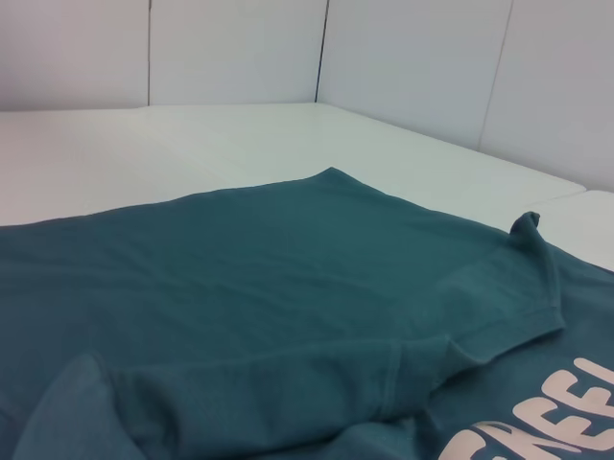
viewer distance to the shirt located at x=241, y=278: 44 cm.
distance camera to the lettering located at x=534, y=414: 33 cm.
depth reading for the surface at x=453, y=36: 99 cm.
measured depth of the surface at x=203, y=156: 75 cm.
direct distance the shirt located at x=241, y=278–the lettering located at x=534, y=414: 22 cm.
